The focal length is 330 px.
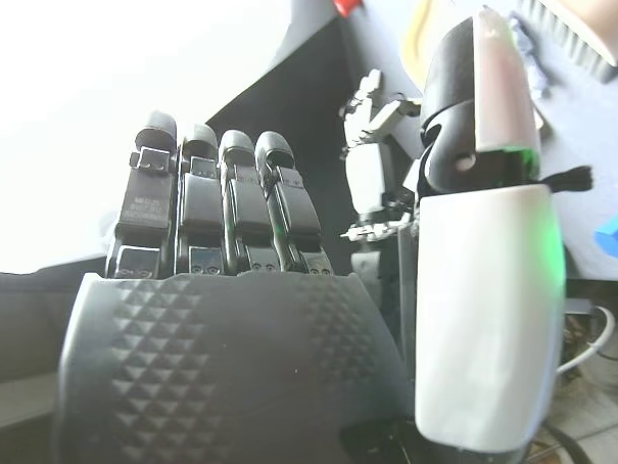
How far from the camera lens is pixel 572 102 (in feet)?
0.858

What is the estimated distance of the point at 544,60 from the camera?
0.261 metres

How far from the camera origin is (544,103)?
287 mm

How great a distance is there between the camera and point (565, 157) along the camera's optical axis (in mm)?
310

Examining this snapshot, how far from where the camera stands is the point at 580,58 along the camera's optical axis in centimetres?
23.1

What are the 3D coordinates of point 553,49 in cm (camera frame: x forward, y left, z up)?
(24.7, -18.9, 14.2)

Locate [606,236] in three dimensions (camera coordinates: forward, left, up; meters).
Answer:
(0.270, -0.261, -0.003)

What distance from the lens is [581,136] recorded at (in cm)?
27.6

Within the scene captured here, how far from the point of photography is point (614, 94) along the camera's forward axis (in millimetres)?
224

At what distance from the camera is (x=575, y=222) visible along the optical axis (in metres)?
0.363

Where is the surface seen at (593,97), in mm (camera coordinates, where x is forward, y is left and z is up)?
(241, -218, 104)

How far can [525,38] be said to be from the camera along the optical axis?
262mm
